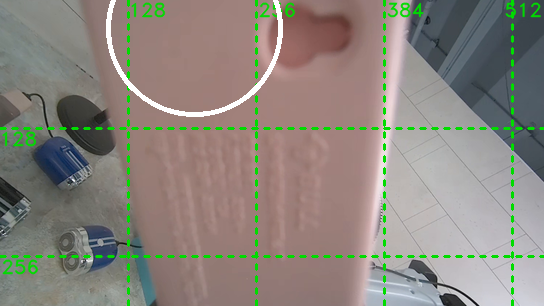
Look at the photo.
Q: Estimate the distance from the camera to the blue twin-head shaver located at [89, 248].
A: 305 mm
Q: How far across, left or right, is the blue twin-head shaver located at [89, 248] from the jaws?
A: left by 201 mm
